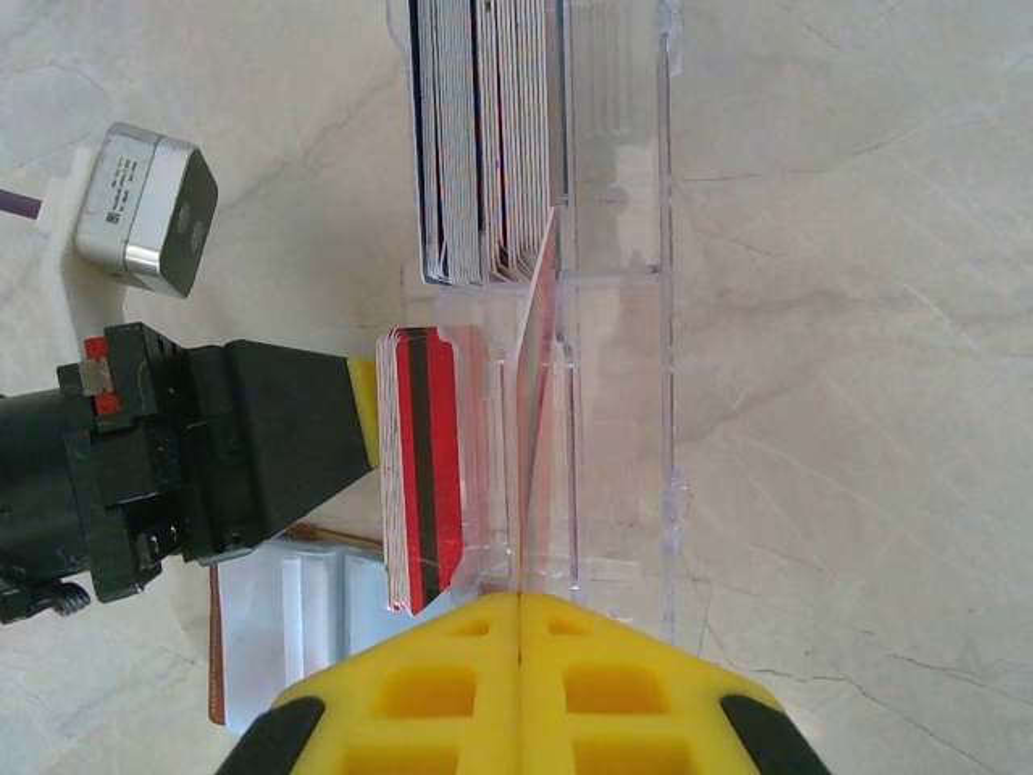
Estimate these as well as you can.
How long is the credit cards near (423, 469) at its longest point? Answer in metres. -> 0.086 m
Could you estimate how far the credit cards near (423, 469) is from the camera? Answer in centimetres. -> 19.4 cm
